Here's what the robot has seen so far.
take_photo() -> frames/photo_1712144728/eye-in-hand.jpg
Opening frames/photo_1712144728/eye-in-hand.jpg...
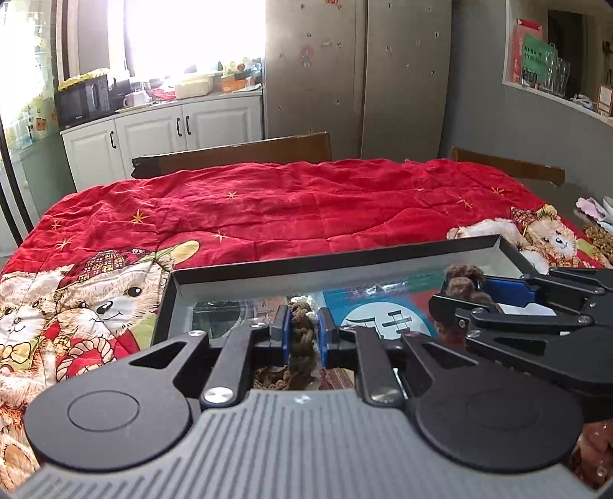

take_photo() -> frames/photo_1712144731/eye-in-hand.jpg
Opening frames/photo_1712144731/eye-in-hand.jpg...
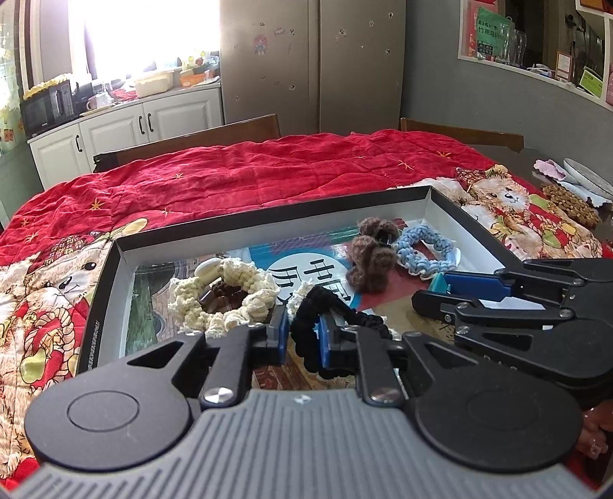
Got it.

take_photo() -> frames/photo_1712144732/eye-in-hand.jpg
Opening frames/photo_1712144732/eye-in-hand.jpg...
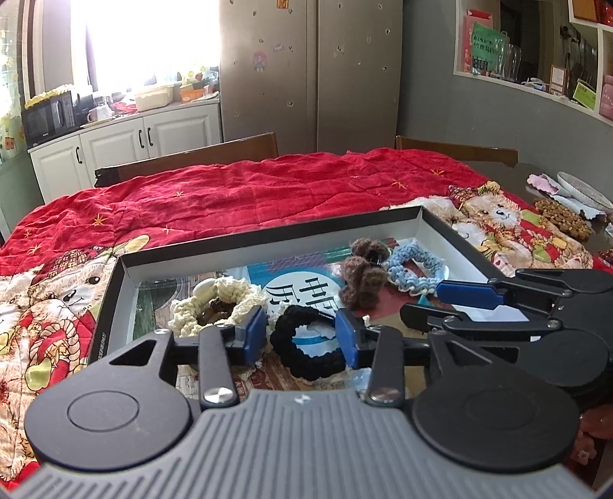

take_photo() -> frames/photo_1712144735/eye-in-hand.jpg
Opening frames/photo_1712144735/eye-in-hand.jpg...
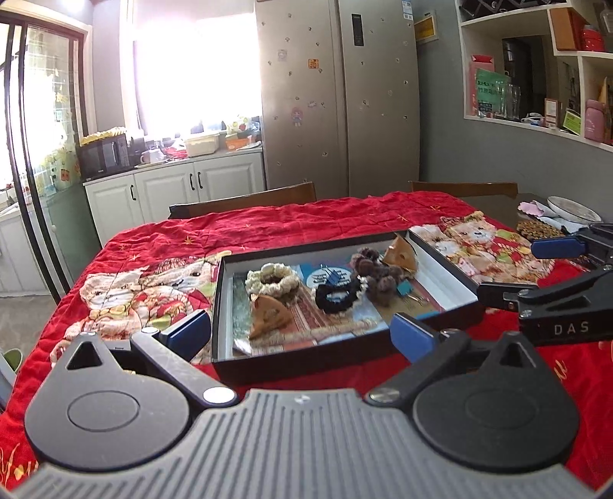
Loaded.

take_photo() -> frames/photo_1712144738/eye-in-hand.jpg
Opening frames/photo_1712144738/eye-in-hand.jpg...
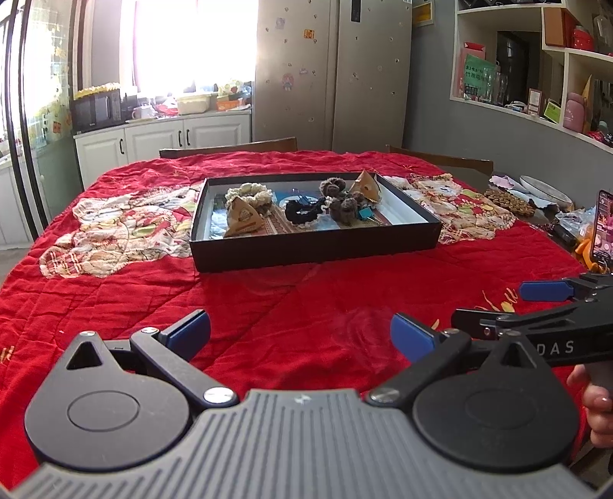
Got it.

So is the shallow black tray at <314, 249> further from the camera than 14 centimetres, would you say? yes
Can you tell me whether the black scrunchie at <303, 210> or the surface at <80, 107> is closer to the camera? the black scrunchie at <303, 210>
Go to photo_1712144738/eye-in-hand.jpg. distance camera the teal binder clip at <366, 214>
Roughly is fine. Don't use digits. forty-three centimetres
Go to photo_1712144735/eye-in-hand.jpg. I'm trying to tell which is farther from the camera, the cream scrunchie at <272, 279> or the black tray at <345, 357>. the cream scrunchie
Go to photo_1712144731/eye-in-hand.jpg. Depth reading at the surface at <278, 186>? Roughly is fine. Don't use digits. thirty-six centimetres
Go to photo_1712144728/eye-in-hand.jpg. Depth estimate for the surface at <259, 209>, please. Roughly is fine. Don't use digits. thirty-five centimetres
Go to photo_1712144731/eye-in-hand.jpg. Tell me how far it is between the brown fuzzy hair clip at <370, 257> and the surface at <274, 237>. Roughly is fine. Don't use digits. ten centimetres
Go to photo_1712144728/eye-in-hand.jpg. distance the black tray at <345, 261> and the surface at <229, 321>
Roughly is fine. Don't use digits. ten centimetres
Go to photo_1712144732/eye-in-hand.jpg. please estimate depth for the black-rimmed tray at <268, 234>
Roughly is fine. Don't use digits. twenty-six centimetres
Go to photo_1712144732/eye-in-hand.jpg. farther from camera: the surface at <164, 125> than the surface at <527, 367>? yes
